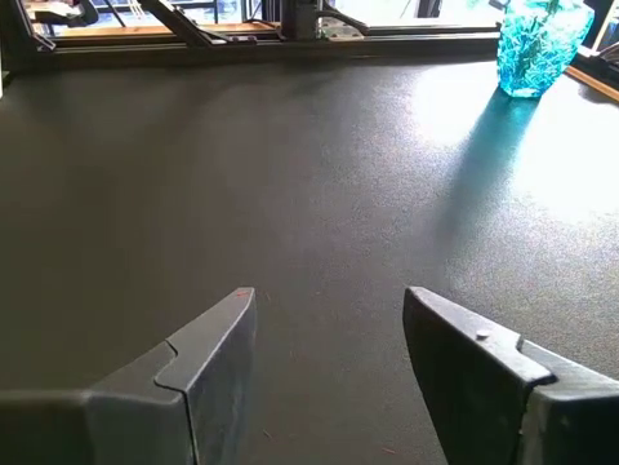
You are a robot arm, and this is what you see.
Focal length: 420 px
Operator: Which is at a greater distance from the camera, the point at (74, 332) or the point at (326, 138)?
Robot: point at (326, 138)
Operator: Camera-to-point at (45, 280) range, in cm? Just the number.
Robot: 25.9
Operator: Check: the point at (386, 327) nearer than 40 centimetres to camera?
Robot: Yep.
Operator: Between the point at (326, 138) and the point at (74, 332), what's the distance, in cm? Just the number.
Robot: 28.0
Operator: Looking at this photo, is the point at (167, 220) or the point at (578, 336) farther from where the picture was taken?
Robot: point at (167, 220)
